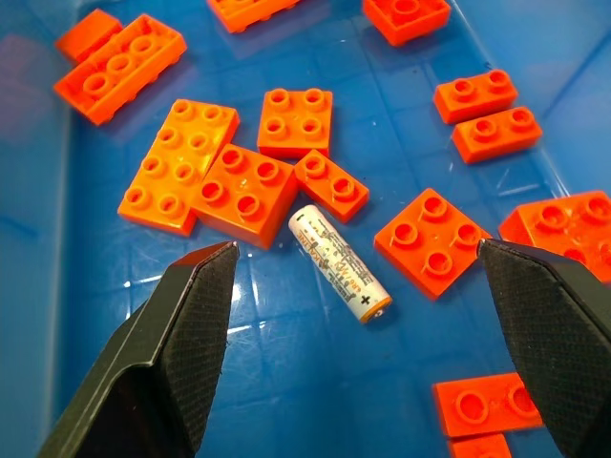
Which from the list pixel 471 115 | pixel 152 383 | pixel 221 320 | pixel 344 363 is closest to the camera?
pixel 152 383

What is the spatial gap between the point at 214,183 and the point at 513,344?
110 millimetres

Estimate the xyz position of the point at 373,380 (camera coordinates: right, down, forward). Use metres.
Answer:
(0.025, 0.052, 0.128)

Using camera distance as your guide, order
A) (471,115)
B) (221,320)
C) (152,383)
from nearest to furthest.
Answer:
(152,383) < (221,320) < (471,115)

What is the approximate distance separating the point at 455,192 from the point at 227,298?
0.107 meters

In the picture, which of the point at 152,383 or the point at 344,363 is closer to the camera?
the point at 152,383

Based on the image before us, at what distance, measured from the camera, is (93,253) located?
0.154 meters

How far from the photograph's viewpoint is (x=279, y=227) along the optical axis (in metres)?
0.153

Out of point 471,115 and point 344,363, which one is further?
point 471,115

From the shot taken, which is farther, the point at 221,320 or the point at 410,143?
the point at 410,143

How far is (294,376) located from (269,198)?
0.065 meters

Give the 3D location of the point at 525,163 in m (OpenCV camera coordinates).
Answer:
(0.094, -0.027, 0.156)

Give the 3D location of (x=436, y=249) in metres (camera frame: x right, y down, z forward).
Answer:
(0.049, 0.007, 0.135)

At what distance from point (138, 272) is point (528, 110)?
174mm

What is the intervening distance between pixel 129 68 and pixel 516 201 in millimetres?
182

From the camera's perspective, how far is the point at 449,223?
0.459ft

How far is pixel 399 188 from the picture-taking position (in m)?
0.157

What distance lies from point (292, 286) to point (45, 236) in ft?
0.339

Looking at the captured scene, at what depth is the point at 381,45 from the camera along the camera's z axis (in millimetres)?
191

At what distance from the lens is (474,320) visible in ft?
0.431

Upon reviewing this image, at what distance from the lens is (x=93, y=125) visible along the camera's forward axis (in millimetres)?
181

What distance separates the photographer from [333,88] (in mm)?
182

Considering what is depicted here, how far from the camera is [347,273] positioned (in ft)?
0.442
